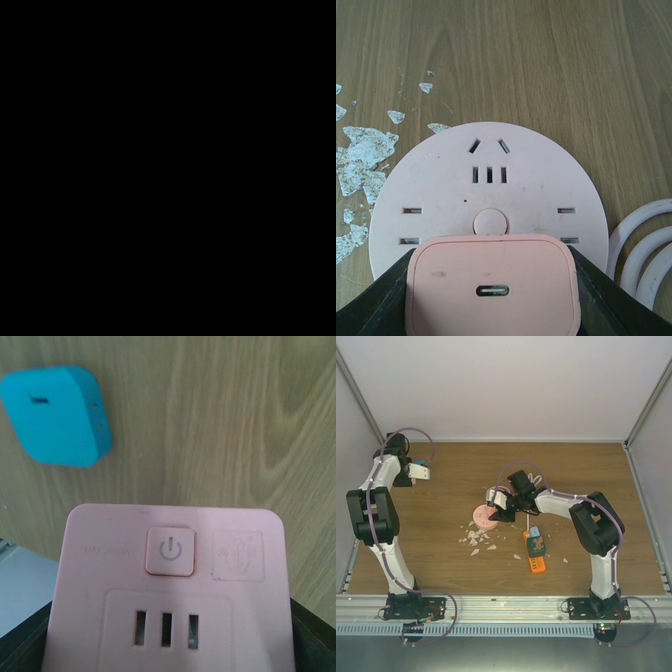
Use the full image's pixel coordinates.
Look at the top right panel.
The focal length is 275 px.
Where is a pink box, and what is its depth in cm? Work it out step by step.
Location: (492, 287)
Endpoints: (407, 285), (576, 285)
Span in pixels = 576 − 407 = 169 px
Real span ≈ 4.4 cm
Depth = focal length × real span / span in pixels = 275 × 4.4 / 169 = 7.2 cm
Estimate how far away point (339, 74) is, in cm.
17.6
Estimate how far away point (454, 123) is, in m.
0.166
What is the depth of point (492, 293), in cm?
7.1
